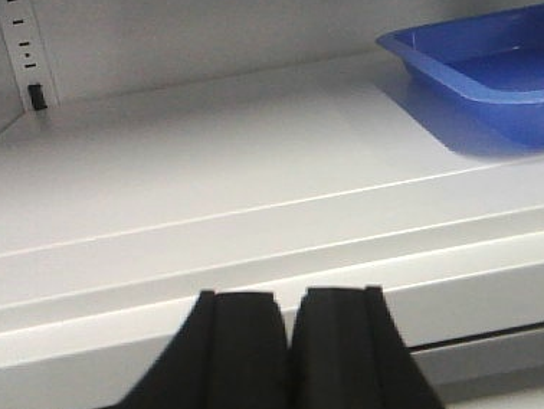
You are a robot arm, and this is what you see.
Q1. Estimate the camera's range to the tray. (in centimeters)
A1. roughly 46.1 centimeters

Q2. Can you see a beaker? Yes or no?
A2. no

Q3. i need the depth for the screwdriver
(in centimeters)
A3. I don't see a screwdriver.

